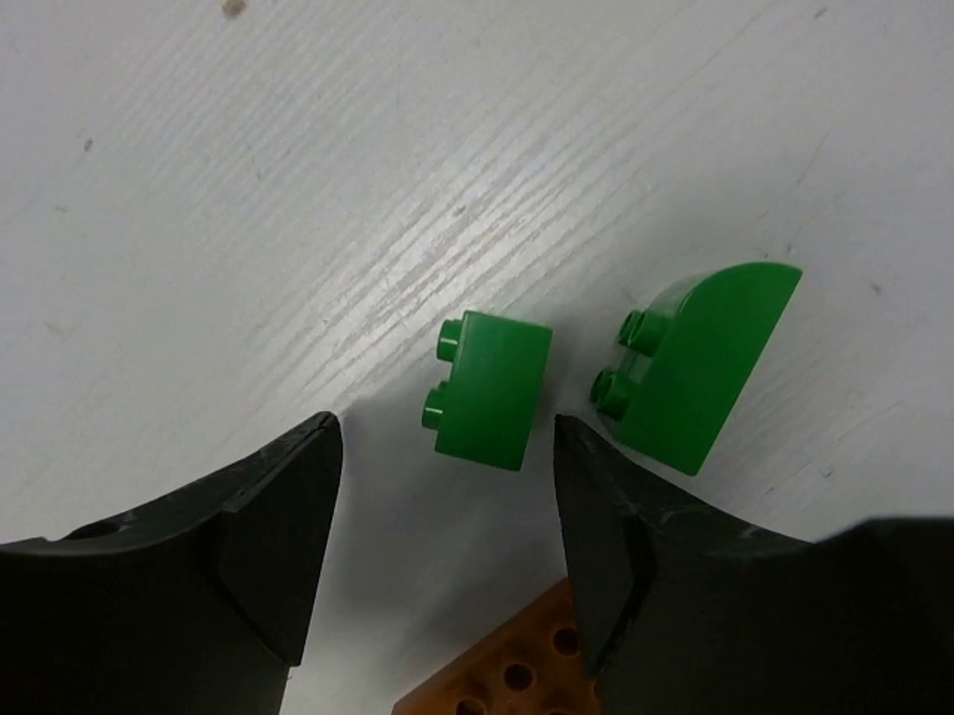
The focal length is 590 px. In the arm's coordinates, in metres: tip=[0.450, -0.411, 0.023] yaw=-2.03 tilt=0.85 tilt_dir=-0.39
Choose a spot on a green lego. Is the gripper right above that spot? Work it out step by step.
Green lego: pixel (693, 346)
Spot straight below the gripper: (444, 428)
Offset right in the picture ~ 0.054 m
Offset up in the picture ~ 0.021 m
Picture right, in the arm's axes = (cos(yaw), sin(yaw)) = (cos(-2.03), sin(-2.03)) = (-0.443, -0.896)
Picture up, in the arm's axes = (-sin(yaw), cos(yaw)) = (0.896, -0.443)
Move = offset right * picture right + offset up * picture up = 0.054 * (-0.443, -0.896) + 0.021 * (0.896, -0.443) = (-0.005, -0.058) m
Target = tip + move = (0.450, -0.411) + (-0.005, -0.058) = (0.445, -0.469) m
Length of the move = sqrt((-0.005)**2 + (-0.058)**2) = 0.058 m
Lined up (within 0.02 m)? 0.058 >= 0.02, so no
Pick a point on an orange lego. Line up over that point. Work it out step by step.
Orange lego: pixel (525, 669)
Spot straight below the gripper: (444, 428)
Offset right in the picture ~ 0.021 m
Offset up in the picture ~ -0.063 m
Picture right, in the arm's axes = (cos(yaw), sin(yaw)) = (cos(-2.03), sin(-2.03)) = (-0.443, -0.896)
Picture up, in the arm's axes = (-sin(yaw), cos(yaw)) = (0.896, -0.443)
Move = offset right * picture right + offset up * picture up = 0.021 * (-0.443, -0.896) + (-0.063) * (0.896, -0.443) = (-0.066, 0.009) m
Target = tip + move = (0.450, -0.411) + (-0.066, 0.009) = (0.384, -0.402) m
Length of the move = sqrt((-0.066)**2 + 0.009**2) = 0.067 m
Lined up before the move (within 0.02 m)? 0.067 >= 0.02, so no
